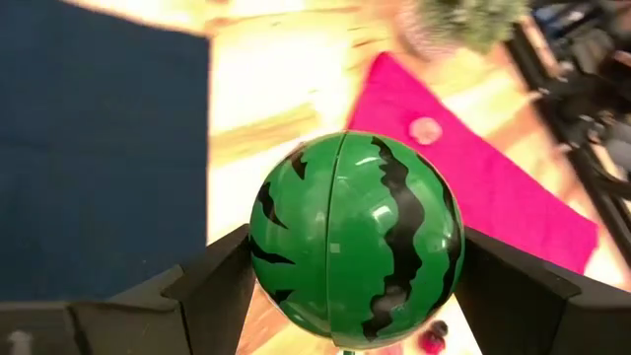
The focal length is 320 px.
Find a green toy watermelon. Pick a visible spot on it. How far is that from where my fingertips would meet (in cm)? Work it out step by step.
Where the fingertips would meet: pixel (348, 236), depth ≈ 11.0 cm
Green toy watermelon: pixel (358, 236), depth ≈ 7.2 cm
Forward = object depth − fingertip depth = 7.2 − 11.0 = -3.8 cm
Right of the fingertips ≈ -0.1 cm
Down from the fingertips ≈ -0.7 cm
Distance = √(forward² + right² + down²) = √((-3.8)² + (-0.1)² + (-0.7)²) = 3.9 cm
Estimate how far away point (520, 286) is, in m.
0.069
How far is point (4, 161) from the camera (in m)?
0.184
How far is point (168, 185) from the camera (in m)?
0.225
